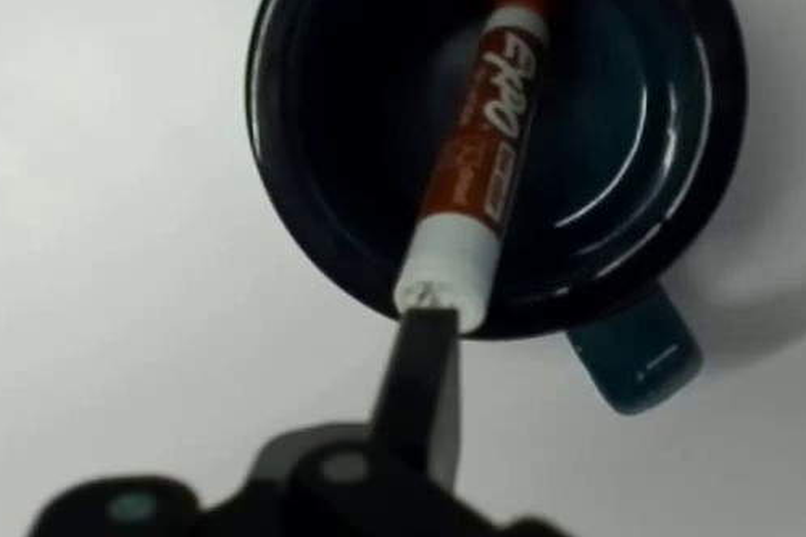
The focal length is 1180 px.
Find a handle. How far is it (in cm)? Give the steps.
Location: (640, 350)
Edge pixels: (592, 380), (686, 323)
Apparent span = √((686 − 592)² + (380 − 323)²) = 110 px
True span ≈ 2.5 cm
Depth = focal length × true span / apparent span = 1180 × 2.5 / 110 = 26.8 cm
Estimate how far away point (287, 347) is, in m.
0.345
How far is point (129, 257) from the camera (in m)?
0.342
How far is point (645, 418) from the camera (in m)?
0.348
